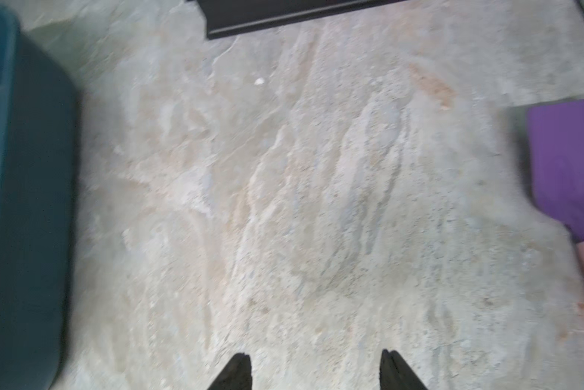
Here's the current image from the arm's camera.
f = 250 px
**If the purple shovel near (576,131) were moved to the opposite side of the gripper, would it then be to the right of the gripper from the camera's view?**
no

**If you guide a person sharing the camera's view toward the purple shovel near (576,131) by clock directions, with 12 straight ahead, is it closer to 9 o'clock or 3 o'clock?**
3 o'clock

